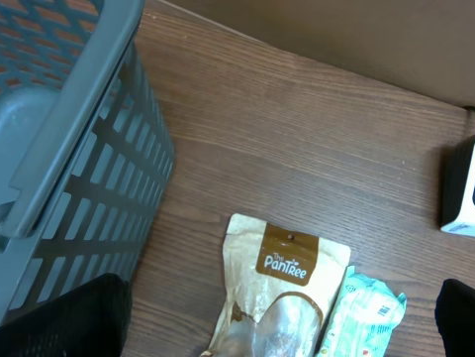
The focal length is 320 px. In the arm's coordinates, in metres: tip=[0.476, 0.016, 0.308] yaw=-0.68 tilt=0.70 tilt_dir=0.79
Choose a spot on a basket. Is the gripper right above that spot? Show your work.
Basket: at (69, 150)
Spot straight below the gripper: (258, 267)
Error right in the picture ~ -0.086 m
Error up in the picture ~ 0.052 m
Picture right, in the arm's axes = (cos(yaw), sin(yaw)) = (cos(-0.68), sin(-0.68)) = (0.778, -0.629)
Picture up, in the arm's axes = (-sin(yaw), cos(yaw)) = (0.629, 0.778)
Move = error right * picture right + error up * picture up = -0.086 * (0.778, -0.629) + 0.052 * (0.629, 0.778) = (-0.034, 0.095) m
New position = tip + move = (0.476, 0.016) + (-0.034, 0.095) = (0.442, 0.111) m
Distance to move = sqrt((-0.034)**2 + 0.095**2) = 0.101 m
Lined up (within 0.02 m)? 0.101 >= 0.02, so no
